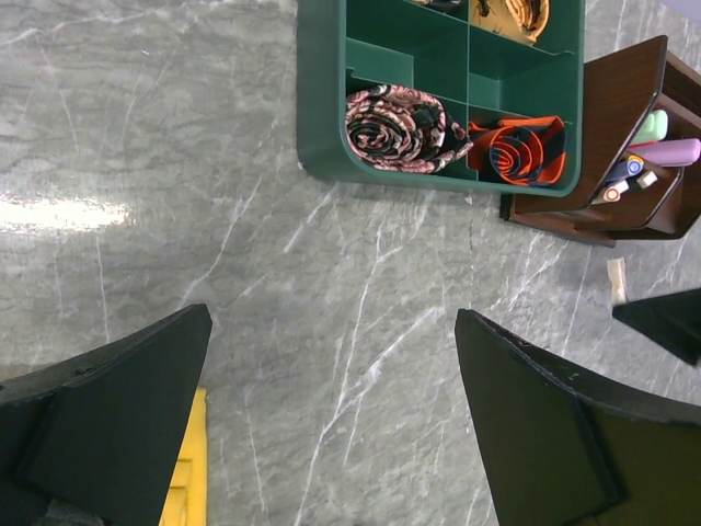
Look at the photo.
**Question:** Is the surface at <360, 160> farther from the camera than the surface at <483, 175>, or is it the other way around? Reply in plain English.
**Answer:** The surface at <483, 175>, by depth.

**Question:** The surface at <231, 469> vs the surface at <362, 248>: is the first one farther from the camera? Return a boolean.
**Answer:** False

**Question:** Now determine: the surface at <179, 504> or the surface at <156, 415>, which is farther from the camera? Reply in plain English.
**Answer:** My answer is the surface at <179, 504>.

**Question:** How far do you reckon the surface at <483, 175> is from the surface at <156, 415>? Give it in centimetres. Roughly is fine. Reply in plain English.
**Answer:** It's about 31 centimetres.

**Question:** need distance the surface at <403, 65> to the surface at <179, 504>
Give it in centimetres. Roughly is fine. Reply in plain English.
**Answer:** About 37 centimetres, straight-line.

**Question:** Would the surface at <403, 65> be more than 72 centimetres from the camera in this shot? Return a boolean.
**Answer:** False

